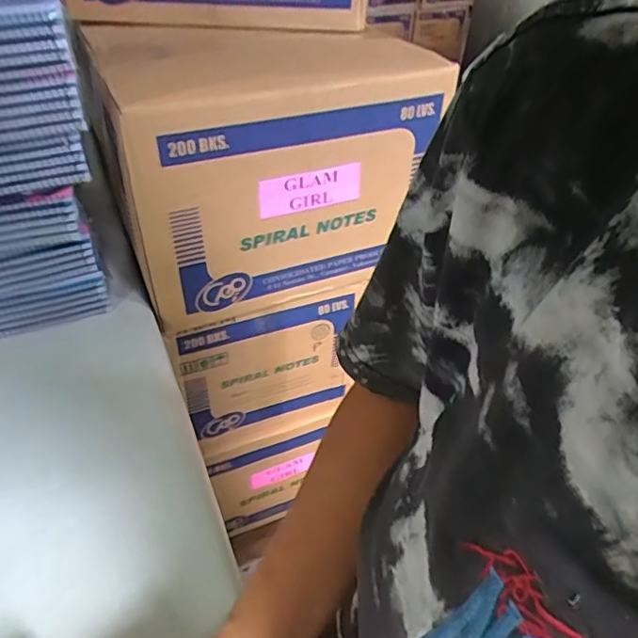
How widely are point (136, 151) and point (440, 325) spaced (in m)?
0.427

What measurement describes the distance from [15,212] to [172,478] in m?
0.316

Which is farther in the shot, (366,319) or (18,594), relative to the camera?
(18,594)

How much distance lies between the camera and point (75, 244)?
0.611 meters

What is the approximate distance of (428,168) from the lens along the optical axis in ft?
0.809

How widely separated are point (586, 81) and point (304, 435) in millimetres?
902

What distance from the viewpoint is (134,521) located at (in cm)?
48.3

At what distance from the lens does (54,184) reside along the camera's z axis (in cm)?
57.2

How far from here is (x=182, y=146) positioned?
57.0cm

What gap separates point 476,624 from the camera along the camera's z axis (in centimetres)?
19.1

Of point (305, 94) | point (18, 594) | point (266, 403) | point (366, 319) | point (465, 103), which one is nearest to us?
point (465, 103)

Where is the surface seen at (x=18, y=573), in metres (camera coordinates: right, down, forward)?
(-0.244, 0.207, 0.442)

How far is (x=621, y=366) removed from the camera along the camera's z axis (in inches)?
5.87

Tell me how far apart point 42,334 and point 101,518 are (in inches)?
10.64

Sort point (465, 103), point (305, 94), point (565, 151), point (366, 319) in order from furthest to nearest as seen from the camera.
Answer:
point (305, 94)
point (366, 319)
point (465, 103)
point (565, 151)

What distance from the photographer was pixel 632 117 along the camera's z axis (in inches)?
6.31

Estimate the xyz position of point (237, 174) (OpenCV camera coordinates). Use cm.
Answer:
(-9.3, -16.5, 62.1)

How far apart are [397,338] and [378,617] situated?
0.471ft

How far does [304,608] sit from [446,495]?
6.63 inches

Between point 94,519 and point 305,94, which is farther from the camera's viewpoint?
point 305,94

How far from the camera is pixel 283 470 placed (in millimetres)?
1054

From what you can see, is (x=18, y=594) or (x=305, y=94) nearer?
(x=18, y=594)

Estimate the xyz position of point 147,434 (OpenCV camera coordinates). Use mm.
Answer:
(-173, 116, 547)
